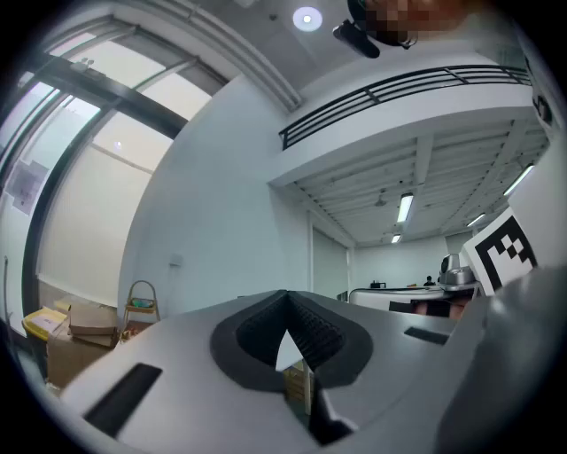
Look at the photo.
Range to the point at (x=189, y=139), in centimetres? ~98.5 centimetres.
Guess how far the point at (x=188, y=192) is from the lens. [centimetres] ~96.0 centimetres.
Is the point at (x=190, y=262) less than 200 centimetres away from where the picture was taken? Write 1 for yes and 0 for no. 1
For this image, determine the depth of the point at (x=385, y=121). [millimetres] ~904 millimetres.
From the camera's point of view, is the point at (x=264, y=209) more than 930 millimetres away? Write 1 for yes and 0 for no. 1
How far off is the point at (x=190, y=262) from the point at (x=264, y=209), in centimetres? ~102.6 centimetres.
